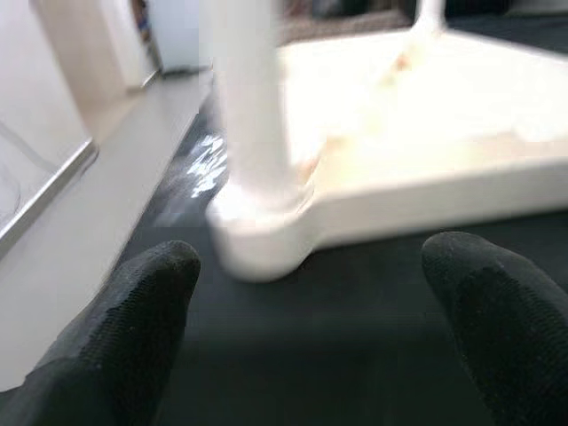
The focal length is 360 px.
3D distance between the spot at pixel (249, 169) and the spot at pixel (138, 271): 8.9 cm
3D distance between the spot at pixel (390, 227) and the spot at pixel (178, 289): 14.0 cm
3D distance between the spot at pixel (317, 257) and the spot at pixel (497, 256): 13.1 cm
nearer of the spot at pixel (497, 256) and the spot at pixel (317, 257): The spot at pixel (497, 256)
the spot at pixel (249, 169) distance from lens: 16.0 cm
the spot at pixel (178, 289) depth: 8.7 cm
